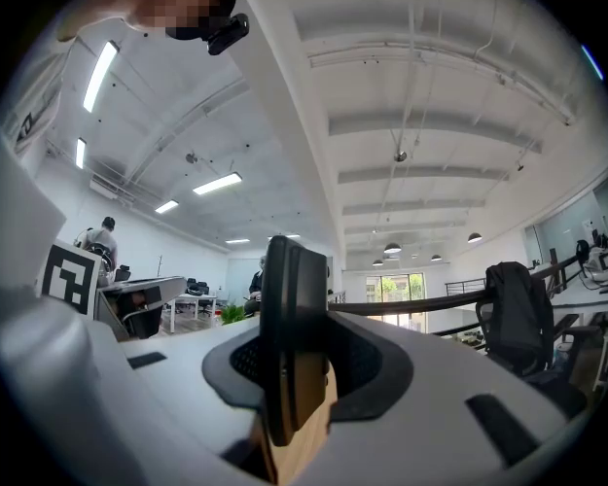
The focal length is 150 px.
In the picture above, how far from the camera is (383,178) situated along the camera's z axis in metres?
3.220

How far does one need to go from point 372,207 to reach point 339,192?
1351 mm

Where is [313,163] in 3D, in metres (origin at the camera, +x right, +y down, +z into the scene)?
(0.083, -0.695, 1.195)

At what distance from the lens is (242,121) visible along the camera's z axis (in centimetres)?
207.3

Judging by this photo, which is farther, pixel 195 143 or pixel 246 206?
pixel 246 206

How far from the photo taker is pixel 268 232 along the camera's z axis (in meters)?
6.898

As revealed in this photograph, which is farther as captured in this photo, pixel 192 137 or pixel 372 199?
pixel 372 199

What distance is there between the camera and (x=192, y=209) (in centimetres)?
500.6

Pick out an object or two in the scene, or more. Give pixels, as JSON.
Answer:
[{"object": "calculator", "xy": [292, 314]}]

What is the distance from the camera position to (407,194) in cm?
386.1

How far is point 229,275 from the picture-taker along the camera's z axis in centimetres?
680.1

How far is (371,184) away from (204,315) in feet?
21.338

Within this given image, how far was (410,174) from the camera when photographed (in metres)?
2.996

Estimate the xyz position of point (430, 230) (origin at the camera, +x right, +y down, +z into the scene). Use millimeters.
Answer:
(5689, -532, 5398)

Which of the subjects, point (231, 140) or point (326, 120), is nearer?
point (326, 120)

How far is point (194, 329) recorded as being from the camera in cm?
270.1

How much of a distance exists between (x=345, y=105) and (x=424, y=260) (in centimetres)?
720.8

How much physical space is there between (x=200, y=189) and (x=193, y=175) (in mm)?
1421
